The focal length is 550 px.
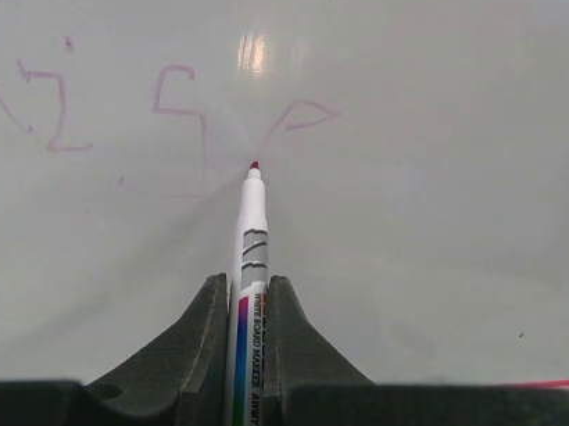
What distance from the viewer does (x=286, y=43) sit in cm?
17.4

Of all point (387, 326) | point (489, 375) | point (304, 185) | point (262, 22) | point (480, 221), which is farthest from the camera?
point (489, 375)

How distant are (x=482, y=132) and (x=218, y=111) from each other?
10.3 centimetres

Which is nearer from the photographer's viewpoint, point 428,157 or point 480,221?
point 428,157

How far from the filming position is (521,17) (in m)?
0.18

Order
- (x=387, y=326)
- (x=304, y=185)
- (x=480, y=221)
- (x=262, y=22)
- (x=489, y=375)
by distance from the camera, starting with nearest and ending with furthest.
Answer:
(x=262, y=22) < (x=304, y=185) < (x=480, y=221) < (x=387, y=326) < (x=489, y=375)

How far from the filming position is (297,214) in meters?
0.22

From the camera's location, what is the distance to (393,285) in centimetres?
26.1

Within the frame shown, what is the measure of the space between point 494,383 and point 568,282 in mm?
89

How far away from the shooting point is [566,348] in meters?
0.32

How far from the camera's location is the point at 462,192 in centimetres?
23.0

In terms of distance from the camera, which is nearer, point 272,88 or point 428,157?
point 272,88

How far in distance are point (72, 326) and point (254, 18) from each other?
0.16 m

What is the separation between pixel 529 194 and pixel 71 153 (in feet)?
0.62

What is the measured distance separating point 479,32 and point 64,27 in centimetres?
13.4

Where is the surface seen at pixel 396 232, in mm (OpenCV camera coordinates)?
(49, 9, 239)

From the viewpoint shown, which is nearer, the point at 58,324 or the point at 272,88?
the point at 272,88

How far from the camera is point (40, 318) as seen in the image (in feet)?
0.79

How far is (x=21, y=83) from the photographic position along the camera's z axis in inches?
6.60

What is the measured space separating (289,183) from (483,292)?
0.13m

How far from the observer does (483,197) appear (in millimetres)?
234

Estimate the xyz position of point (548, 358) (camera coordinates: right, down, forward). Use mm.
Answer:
(158, 87, 325)

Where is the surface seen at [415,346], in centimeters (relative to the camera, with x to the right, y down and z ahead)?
(7.1, 7.3, 29.6)
